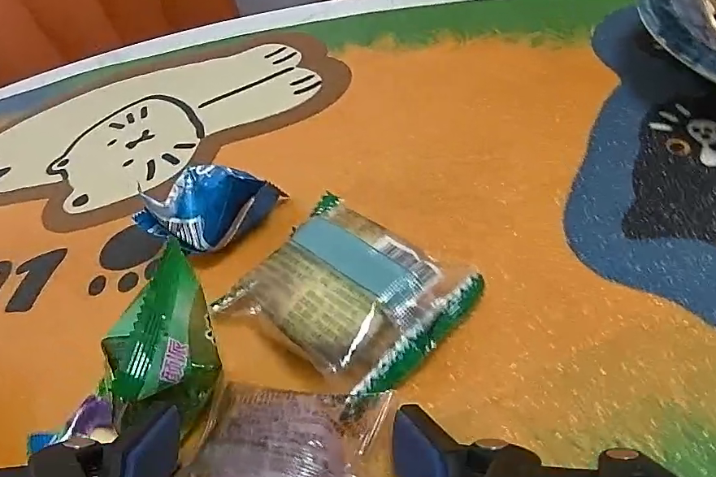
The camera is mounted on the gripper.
[request] Direction check: does moving the blue plate at pixel 671,15 to the blue packet at pixel 215,205 mean going left or right in the image?
[reply] left
[request] From the viewpoint of the camera, is the blue plate at pixel 671,15 to the right or left of the green packet at pixel 162,352?
[reply] right
[request] Is the blue packet at pixel 215,205 too wide for the fingers, given they open to 6 cm?
[reply] Nope
[request] If the robot picked up the blue plate at pixel 671,15 and carried it over to the blue packet at pixel 215,205, would it move up or down in the image?
[reply] down
